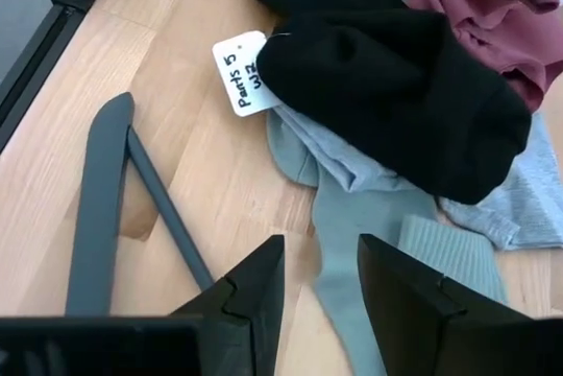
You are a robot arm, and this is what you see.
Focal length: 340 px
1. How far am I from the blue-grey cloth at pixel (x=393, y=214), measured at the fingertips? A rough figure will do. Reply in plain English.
Straight-line range from the fingertips to the blue-grey cloth at pixel (x=393, y=214): 132 mm.
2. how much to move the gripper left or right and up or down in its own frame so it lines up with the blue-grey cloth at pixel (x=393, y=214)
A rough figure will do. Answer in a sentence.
In the gripper frame, pointing the fingers straight at the blue-grey cloth at pixel (x=393, y=214) calls for a shift of 61 mm to the right and 39 mm down.
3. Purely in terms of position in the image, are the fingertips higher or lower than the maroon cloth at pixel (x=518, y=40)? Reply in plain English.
The fingertips are lower in the image.
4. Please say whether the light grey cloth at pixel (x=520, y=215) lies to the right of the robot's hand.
yes
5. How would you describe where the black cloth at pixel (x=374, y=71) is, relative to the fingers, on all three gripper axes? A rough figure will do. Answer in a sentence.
The displacement from the fingertips to the black cloth at pixel (x=374, y=71) in the end-effector frame is 35 mm to the right, 52 mm up and 88 mm forward.
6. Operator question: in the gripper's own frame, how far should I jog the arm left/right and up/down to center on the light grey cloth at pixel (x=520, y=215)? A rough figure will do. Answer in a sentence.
To line the gripper up with the light grey cloth at pixel (x=520, y=215) in its own frame, it should move 158 mm to the right and 46 mm down.
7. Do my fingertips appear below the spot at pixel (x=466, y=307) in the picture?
No.
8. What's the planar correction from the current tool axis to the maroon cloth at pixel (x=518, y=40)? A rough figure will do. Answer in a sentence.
To center the maroon cloth at pixel (x=518, y=40) on the tool axis, the gripper moves 155 mm to the right and 72 mm up.
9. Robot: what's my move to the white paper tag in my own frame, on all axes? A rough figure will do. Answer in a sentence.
To touch the white paper tag, the robot must shift its gripper 43 mm to the left, 63 mm up and 136 mm forward.
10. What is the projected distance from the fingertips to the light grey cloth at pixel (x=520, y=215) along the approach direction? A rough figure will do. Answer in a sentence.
For the fingertips to be even with the light grey cloth at pixel (x=520, y=215), the arm must advance 124 mm.
